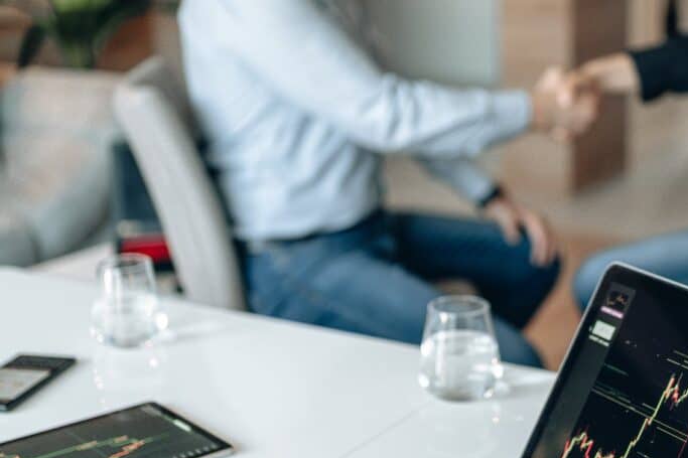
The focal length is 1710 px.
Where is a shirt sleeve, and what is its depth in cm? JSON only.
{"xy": [460, 176], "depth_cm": 294.8}
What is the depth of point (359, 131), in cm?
263.6
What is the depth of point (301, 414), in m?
1.992
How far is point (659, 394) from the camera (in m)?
1.764
